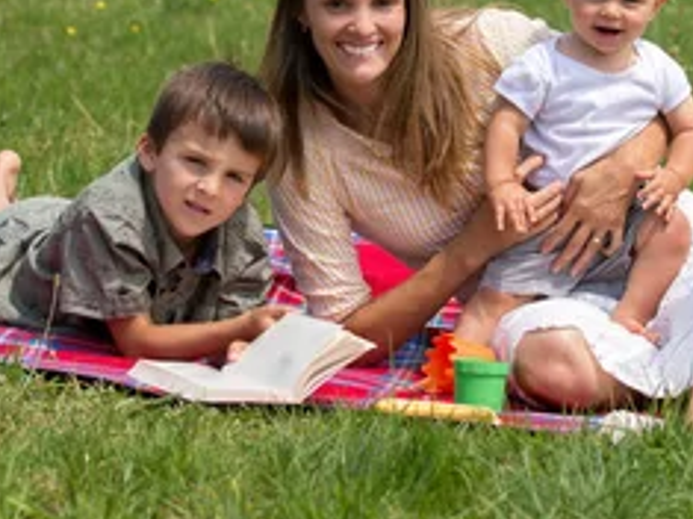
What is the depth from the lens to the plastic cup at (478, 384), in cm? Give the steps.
Edges: (480, 357), (480, 408)
Actual size parallel to the image plane: about 11.6 cm
Size in the image = 408 - 357 = 51 px
Focal length: about 2160 px
Depth = focal length * actual size / size in the image = 2160 * 11.6 / 51 = 491.3 cm
